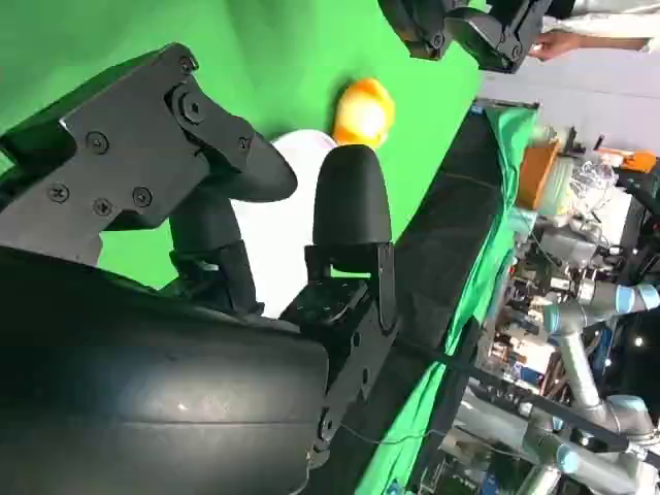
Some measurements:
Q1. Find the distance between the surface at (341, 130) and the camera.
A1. Roughly 36.8 cm from the viewpoint.

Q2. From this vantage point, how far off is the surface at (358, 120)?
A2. Depth: 36.0 cm.

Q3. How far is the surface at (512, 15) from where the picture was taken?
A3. Close to 22.0 cm.

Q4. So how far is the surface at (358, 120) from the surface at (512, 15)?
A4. 15.9 cm or so.

